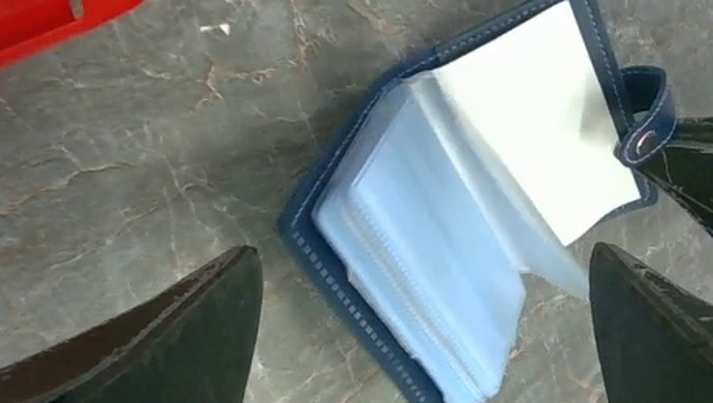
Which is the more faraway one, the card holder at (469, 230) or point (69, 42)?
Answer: The card holder at (469, 230).
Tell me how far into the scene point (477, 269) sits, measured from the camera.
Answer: 22.6 centimeters.
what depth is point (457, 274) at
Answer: 21.9 centimeters.
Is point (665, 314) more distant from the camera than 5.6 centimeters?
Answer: Yes.
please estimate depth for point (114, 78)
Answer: 19.0 centimeters.
